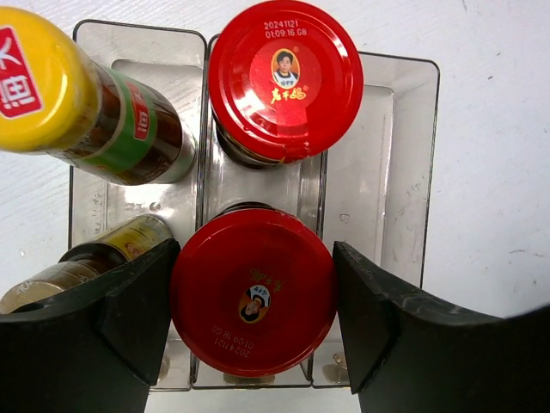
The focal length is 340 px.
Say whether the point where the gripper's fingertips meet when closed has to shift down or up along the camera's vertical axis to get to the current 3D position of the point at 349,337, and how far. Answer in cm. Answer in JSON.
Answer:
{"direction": "down", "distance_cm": 2.6}

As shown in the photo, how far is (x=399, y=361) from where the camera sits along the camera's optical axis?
0.226ft

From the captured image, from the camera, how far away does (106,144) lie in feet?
0.358

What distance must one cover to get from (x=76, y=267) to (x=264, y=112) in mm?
99

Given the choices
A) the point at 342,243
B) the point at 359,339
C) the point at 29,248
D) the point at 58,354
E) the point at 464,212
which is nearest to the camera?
the point at 58,354

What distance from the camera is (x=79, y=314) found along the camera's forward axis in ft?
0.227

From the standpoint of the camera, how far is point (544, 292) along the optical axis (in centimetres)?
32.0

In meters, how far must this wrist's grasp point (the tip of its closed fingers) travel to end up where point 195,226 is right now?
0.131

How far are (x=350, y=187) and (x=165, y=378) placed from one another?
0.201 meters

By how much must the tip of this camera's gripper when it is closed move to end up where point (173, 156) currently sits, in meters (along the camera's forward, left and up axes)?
(0.026, 0.044, 0.045)

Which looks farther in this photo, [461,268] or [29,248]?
[461,268]

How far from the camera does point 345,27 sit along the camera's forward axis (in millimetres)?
276

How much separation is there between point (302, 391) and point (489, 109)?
0.988 feet

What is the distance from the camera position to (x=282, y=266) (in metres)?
0.125

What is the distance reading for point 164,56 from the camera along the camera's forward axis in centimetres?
24.8

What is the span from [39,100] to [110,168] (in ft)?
0.176

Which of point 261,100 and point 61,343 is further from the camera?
point 261,100

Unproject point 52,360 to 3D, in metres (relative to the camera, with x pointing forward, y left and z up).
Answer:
(0.060, 0.039, -0.027)

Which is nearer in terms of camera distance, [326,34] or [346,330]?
[346,330]

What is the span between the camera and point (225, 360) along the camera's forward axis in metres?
0.125

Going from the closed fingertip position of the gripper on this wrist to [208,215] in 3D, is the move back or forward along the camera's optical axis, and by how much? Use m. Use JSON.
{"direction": "forward", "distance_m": 0.124}

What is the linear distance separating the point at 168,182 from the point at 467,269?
274 mm

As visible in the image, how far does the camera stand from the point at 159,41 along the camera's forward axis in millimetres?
223

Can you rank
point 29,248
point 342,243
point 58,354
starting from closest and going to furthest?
point 58,354 < point 342,243 < point 29,248

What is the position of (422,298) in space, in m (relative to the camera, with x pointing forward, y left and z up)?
(0.083, -0.038, -0.022)

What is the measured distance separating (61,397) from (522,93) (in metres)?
0.384

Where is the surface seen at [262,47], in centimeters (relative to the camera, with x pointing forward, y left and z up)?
(13.5, 0.2, 6.5)
